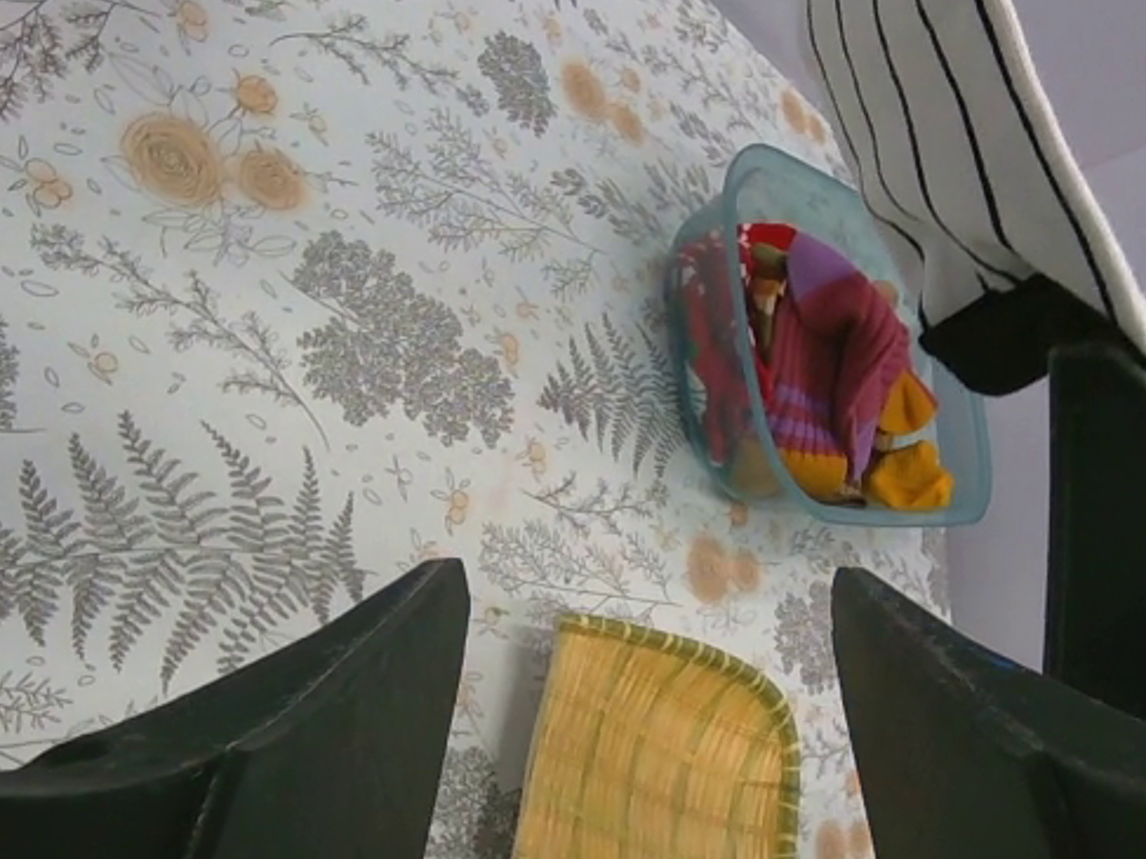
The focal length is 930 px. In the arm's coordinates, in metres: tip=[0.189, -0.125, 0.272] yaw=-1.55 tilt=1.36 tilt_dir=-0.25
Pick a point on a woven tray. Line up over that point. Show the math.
Woven tray: at (660, 803)
Spot straight below the gripper: (43, 698)
Offset right in the picture ≈ 0.305 m
Offset up in the picture ≈ -0.027 m
Picture right, in the arm's axes = (cos(yaw), sin(yaw)) = (cos(-1.55), sin(-1.55)) = (0.021, -1.000)
Picture up, in the arm's axes = (-sin(yaw), cos(yaw)) = (1.000, 0.021)
Move = offset right × picture right + offset up × picture up = 0.305 × (0.021, -1.000) + (-0.027) × (1.000, 0.021) = (-0.021, -0.306) m
Target = tip + move = (0.189, -0.125) + (-0.021, -0.306) = (0.168, -0.431) m
Length of the move = √((-0.021)² + (-0.306)²) = 0.307 m
Lined up before moving (within 0.02 m)? 0.307 ≥ 0.02, so no
